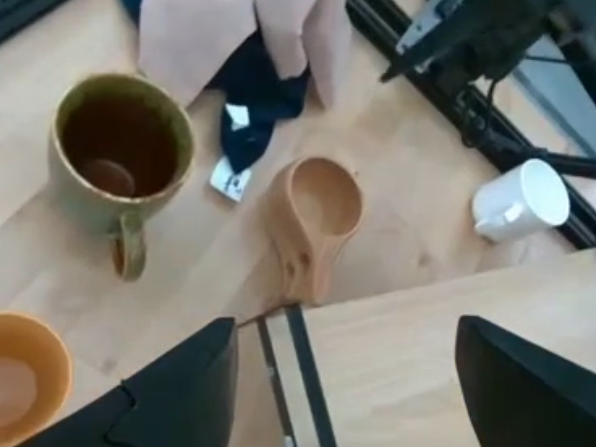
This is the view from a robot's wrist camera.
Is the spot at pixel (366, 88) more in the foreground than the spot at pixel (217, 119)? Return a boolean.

False

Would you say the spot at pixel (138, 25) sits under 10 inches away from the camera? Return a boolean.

False

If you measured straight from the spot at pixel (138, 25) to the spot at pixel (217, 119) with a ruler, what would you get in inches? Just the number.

5

